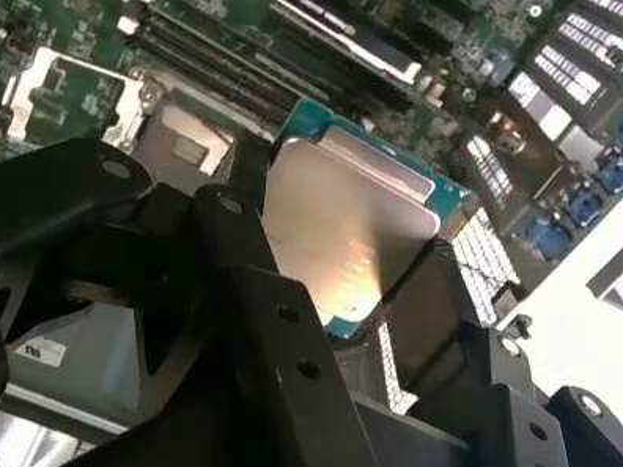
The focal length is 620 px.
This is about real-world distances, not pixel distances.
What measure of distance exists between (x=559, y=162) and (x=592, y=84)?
0.041 meters

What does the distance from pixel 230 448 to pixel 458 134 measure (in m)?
0.343

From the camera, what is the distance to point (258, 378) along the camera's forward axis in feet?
0.245

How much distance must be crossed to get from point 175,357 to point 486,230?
11.12 inches

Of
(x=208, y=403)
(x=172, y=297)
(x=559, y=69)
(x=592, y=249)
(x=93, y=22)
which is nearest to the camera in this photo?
(x=208, y=403)

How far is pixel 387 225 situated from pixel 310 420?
0.080 m

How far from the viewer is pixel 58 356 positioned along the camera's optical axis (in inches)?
13.18

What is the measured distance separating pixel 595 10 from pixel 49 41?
300 millimetres

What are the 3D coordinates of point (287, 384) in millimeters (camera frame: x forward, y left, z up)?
(73, 3, -18)

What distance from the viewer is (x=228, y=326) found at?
8.4 centimetres

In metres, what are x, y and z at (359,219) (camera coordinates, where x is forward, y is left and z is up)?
(0.143, -0.011, 0.003)

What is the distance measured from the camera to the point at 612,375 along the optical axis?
529mm

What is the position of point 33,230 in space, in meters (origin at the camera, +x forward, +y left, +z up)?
(0.084, 0.038, 0.000)

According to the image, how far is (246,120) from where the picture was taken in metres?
0.382

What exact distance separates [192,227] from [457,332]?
2.28 inches

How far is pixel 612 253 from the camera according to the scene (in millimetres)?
256

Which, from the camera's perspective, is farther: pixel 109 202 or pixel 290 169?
pixel 290 169

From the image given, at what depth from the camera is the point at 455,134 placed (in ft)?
1.277

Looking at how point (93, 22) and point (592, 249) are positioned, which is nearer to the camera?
point (592, 249)

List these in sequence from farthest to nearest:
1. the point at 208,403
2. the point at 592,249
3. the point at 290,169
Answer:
the point at 592,249 > the point at 290,169 > the point at 208,403

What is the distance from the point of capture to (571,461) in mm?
104

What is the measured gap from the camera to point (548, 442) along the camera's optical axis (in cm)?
8.8
